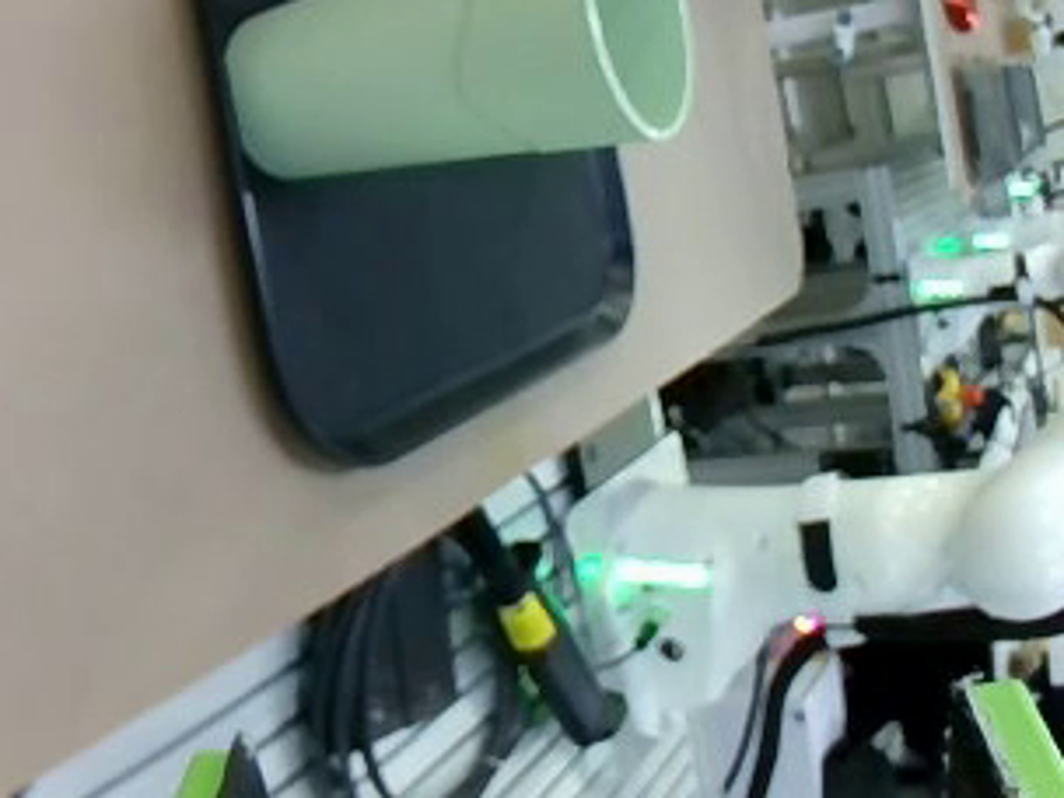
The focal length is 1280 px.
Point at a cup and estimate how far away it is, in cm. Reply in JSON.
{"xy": [533, 33], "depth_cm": 39.3}
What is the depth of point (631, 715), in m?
0.959
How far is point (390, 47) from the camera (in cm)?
42.2
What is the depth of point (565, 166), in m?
0.714
